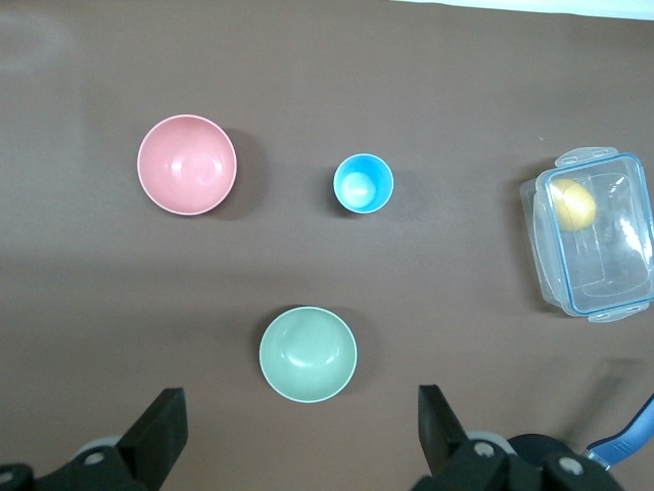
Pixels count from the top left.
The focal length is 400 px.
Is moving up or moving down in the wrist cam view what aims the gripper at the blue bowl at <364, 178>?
up
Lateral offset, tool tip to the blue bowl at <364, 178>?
right 6.5 centimeters
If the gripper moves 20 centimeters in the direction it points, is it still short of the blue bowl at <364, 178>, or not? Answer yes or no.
yes
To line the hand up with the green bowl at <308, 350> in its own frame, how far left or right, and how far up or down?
left 1.7 centimeters, down 13.9 centimeters
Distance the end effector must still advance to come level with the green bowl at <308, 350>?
approximately 40.4 centimeters
